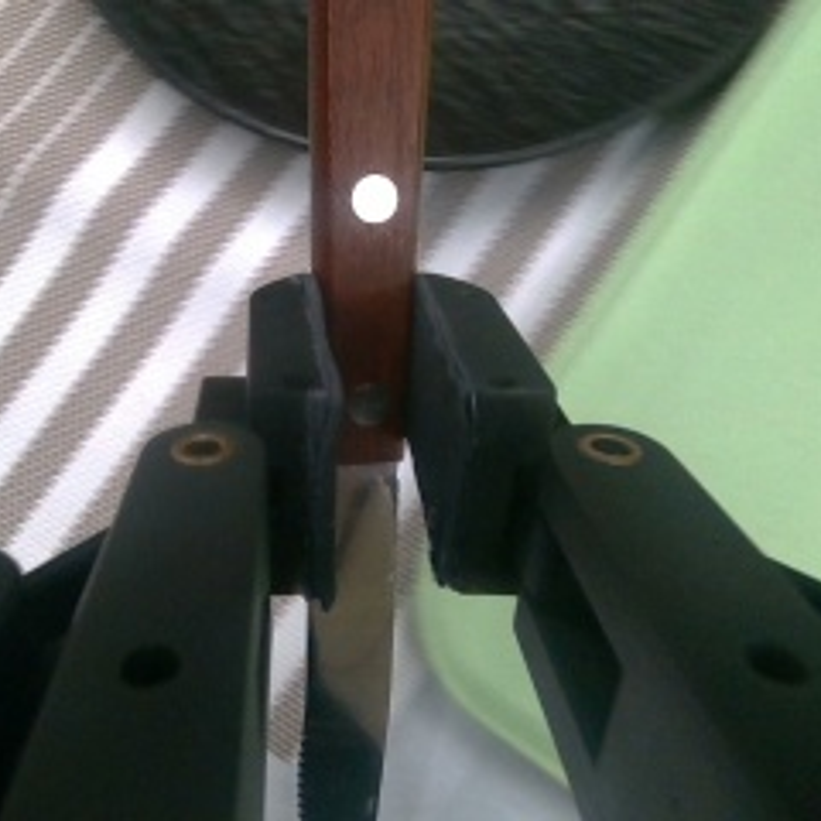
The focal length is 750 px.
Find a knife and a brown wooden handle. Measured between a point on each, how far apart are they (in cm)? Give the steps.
Knife: at (378, 261), depth ≈ 9.6 cm
Brown wooden handle: at (381, 59), depth ≈ 8.7 cm
Offset in the image plane ≈ 2.2 cm
Depth offset = 9.6 - 8.7 = 0.9 cm
Total distance = √(offset in the image plane² + depth offset²) = √(2.2² + 0.9²) = 2.4 cm
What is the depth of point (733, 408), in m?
0.18
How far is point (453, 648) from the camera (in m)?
0.18
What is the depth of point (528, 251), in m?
0.19
